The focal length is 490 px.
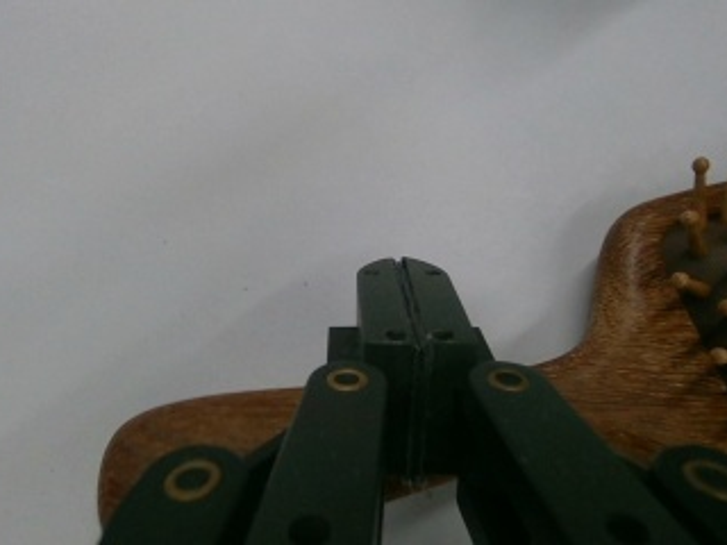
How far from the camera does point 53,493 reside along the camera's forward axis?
108 mm

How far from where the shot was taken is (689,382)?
8.7 centimetres

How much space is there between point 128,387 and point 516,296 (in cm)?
9.9

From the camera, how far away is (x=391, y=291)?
9.0 centimetres

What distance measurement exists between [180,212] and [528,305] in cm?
9.8

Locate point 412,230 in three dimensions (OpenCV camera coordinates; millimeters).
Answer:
(13, -11, 134)

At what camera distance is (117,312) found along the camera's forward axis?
0.126 meters

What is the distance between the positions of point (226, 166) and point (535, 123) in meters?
0.093

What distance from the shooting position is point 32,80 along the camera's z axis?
6.36 inches

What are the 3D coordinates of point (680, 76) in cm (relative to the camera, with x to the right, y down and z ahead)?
(9.8, -6.1, 15.5)

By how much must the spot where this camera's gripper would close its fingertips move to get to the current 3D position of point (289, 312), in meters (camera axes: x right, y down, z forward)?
(-0.025, 0.004, 0.012)

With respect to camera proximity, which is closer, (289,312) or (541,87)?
(289,312)

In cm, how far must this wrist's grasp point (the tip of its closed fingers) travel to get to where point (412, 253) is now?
2.3

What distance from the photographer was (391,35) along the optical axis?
166mm

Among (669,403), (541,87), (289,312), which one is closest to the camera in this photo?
(669,403)

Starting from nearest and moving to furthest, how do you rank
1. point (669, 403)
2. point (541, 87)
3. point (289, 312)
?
1. point (669, 403)
2. point (289, 312)
3. point (541, 87)

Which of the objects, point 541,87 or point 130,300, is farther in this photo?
point 541,87

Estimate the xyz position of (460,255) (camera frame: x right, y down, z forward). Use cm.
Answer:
(2.5, -0.5, 13.1)

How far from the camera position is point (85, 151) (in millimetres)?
148

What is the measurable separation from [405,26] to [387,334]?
0.424 ft

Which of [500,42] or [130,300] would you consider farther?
[500,42]

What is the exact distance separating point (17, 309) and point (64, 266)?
1.6 cm

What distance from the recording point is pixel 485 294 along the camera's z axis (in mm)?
126

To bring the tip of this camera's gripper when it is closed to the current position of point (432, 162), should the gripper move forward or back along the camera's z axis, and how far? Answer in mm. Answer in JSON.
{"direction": "forward", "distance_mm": 30}

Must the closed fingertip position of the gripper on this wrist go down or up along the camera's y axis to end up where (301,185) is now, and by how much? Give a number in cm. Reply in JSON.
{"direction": "up", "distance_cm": 3.2}

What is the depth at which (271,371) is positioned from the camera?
0.390ft

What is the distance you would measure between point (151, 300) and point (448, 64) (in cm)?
11.6
